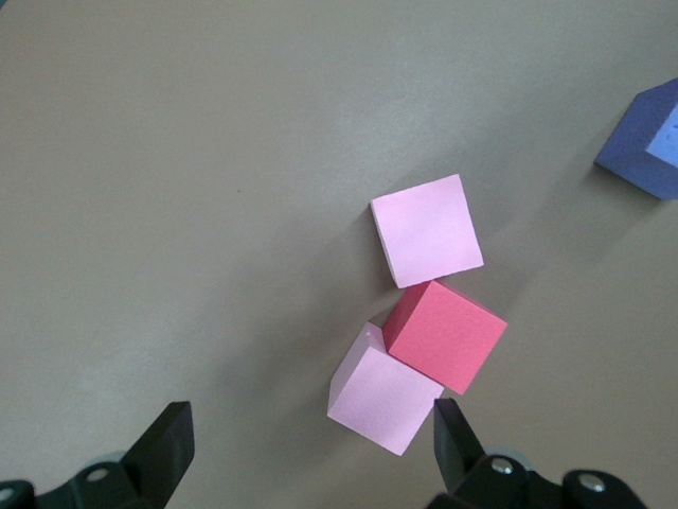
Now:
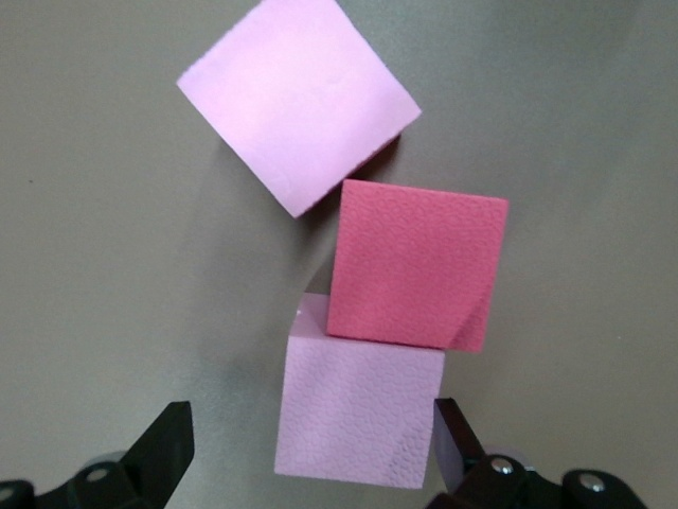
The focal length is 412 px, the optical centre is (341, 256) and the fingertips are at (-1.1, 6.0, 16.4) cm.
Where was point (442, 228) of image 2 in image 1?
[469, 324]
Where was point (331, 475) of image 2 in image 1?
[356, 429]
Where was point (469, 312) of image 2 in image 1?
[465, 371]
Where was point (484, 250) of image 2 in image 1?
[485, 343]
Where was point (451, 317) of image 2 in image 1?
[455, 370]
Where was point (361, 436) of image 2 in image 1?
[382, 414]
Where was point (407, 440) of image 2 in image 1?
[405, 426]
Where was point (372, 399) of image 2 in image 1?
[397, 396]
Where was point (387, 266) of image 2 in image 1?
[433, 331]
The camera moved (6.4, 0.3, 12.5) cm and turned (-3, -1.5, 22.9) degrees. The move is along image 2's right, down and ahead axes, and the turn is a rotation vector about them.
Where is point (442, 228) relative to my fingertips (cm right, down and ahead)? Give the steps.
Match in image 1: (469, 324)
Lens distortion: small
Corrected for the turn = (469, 324) rotated by (3, 1.5, -22.9) degrees = (492, 246)
Shift in x = 492 - 442 = 50 px
Pixels from centre = 492 - 341 = 151 px
Depth = (focal length * move right - pixels from centre * move ahead) / shift = (412 * 6.4 - 151 * 12.5) / 50 = (2636.8 - 1887.5) / 50 = 749.3 / 50 = 15.0 cm
Right of the camera = (x - centre x) * depth / focal length = (442 - 341) * 15.0 / 412 = 3.7 cm
Down from the camera = (y - centre y) * depth / focal length = (228 - 256) * 15.0 / 412 = -1.0 cm
From the fingertips = (right, down, depth) - fingertips = (3.7, -1.0, 15.0) - (-1.1, 6.0, 16.4) = (4.8, -7.0, -1.4) cm
Would closing now pinch that exact spot? no
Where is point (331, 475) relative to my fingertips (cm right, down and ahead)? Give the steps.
Match in image 1: (356, 429)
Lens distortion: small
Corrected for the turn = (356, 429) rotated by (3, 1.5, -22.9) degrees = (427, 384)
Shift in x = 427 - 331 = 96 px
Pixels from centre = 427 - 341 = 86 px
Depth = (focal length * move right - pixels from centre * move ahead) / shift = (412 * 6.4 - 86 * 12.5) / 96 = (2636.8 - 1075) / 96 = 1561.8 / 96 = 16.3 cm
Right of the camera = (x - centre x) * depth / focal length = (331 - 341) * 16.3 / 412 = -0.4 cm
Down from the camera = (y - centre y) * depth / focal length = (475 - 256) * 16.3 / 412 = 8.7 cm
From the fingertips = (right, down, depth) - fingertips = (-0.4, 8.7, 16.3) - (-1.1, 6.0, 16.4) = (0.7, 2.7, -0.1) cm
Would closing now pinch that exact spot? no
